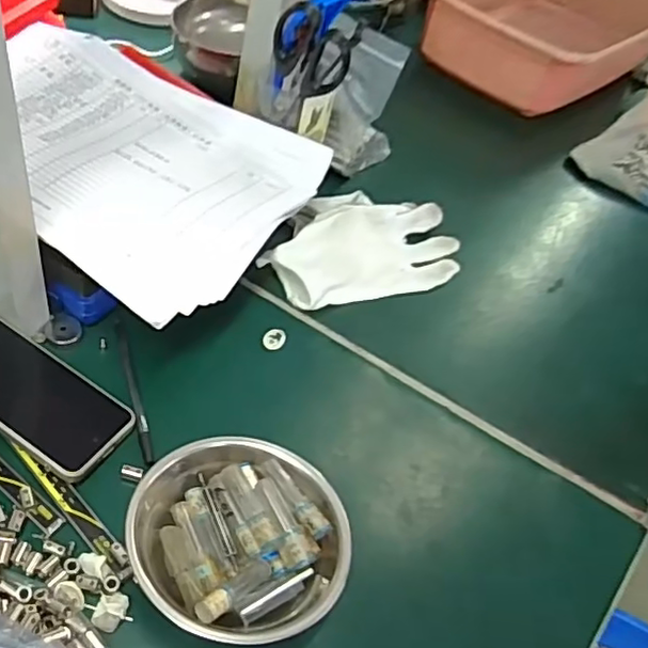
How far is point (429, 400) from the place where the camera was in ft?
1.70

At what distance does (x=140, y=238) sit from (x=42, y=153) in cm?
11.5

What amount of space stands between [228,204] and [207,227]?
33mm

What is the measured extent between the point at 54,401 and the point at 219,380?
0.568ft

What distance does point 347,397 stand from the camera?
501 millimetres

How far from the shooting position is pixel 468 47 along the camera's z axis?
855 mm

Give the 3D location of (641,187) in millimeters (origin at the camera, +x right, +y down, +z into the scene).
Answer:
(297, -117, 791)

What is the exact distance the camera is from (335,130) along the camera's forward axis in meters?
0.65

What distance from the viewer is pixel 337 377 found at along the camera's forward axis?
1.680 feet

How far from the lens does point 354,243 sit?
0.59 meters

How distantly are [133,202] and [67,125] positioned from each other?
0.355 ft

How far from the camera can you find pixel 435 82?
901 mm

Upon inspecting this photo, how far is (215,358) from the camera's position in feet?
1.62

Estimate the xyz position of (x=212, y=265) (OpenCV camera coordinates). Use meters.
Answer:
(-0.083, -0.038, 0.460)

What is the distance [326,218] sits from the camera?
1.927 ft

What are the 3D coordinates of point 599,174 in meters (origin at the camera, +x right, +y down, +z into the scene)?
(0.257, -0.132, 0.788)

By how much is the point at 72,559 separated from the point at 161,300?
18.6 cm

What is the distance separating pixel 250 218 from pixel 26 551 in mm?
293
